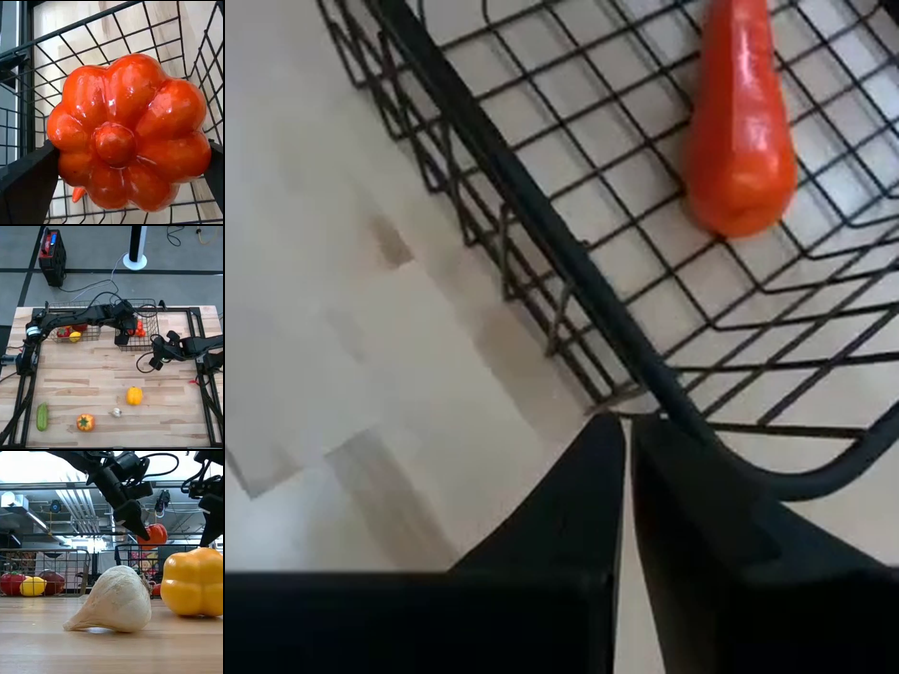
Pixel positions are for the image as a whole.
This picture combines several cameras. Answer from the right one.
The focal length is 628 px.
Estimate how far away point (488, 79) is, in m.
0.26
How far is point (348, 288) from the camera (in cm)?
22.2
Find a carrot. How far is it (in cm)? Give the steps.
Position in the image: (741, 111)
Endpoints: (691, 119), (789, 119)
Apparent size = 789 - 691 = 98 px
Actual size ~ 3.7 cm
Depth = focal length * actual size / apparent size = 628 * 3.7 / 98 = 23.7 cm
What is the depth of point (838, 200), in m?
0.28
